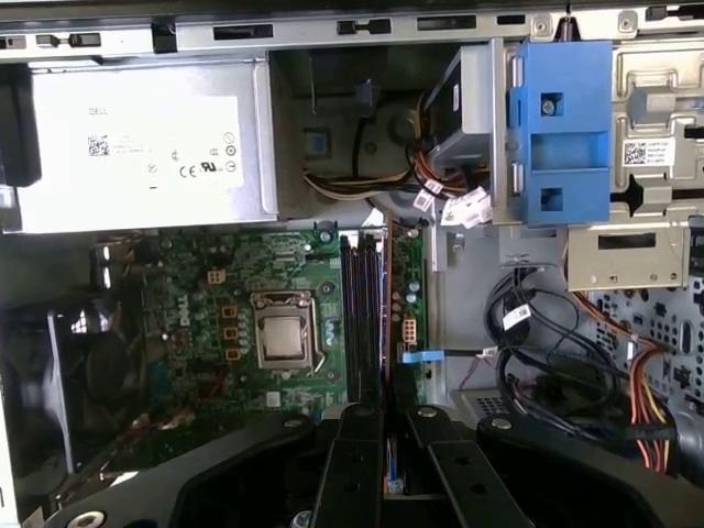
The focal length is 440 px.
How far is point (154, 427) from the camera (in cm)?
36.8
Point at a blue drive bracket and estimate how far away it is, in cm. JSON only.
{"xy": [561, 107], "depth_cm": 20.0}
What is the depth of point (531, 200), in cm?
20.3
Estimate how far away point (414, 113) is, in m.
0.36
